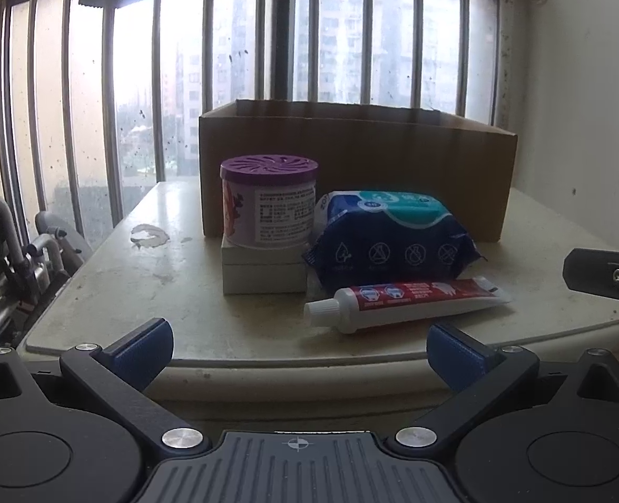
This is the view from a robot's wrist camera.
Checking: how far is the spot at pixel (x=519, y=324) from my camera right now? Reply in plain English.
The spot at pixel (x=519, y=324) lies at roughly 25.0 centimeters from the camera.
Are the camera and the spot at pixel (x=519, y=416) less than 4 centimeters apart?
No.
Give me the range from the camera to the spot at pixel (x=437, y=187). Reply in plain English.
The camera depth at the spot at pixel (x=437, y=187) is 35.9 centimeters.
What's the additional depth of the spot at pixel (x=496, y=116) compared with the spot at pixel (x=527, y=325)? Reply in plain English.
The camera's distance to the spot at pixel (x=496, y=116) is greater than its distance to the spot at pixel (x=527, y=325) by 74.5 centimeters.
Let me check the distance from the spot at pixel (x=519, y=324) to the spot at pixel (x=519, y=416). Reply in plain English.
A straight line from the spot at pixel (x=519, y=324) to the spot at pixel (x=519, y=416) would be 21.7 centimeters long.
Could you estimate how far the spot at pixel (x=416, y=200) is from the camera? Reply in plain English.
The image puts the spot at pixel (x=416, y=200) at a depth of 28.5 centimeters.
Say whether the spot at pixel (x=439, y=88) is located less than 200 centimeters from the camera that shot this.
Yes.
